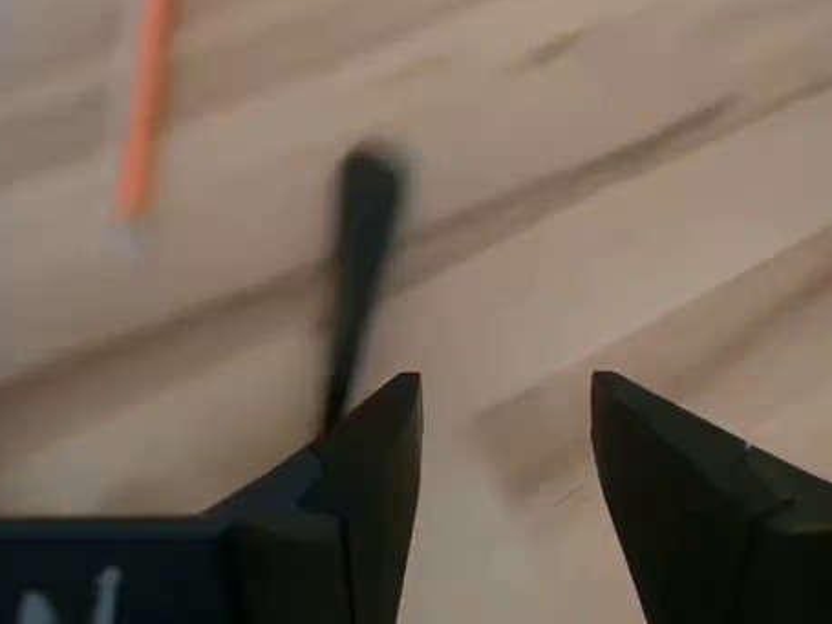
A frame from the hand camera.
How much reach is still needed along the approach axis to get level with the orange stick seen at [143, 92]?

7.5cm.

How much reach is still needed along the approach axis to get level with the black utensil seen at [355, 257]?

6.6cm.

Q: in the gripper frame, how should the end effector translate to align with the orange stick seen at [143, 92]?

Left by 9.7cm, up by 5.4cm.

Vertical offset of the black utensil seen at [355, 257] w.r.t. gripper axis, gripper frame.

Up by 0.9cm.

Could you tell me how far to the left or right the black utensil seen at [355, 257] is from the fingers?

Left by 3.9cm.

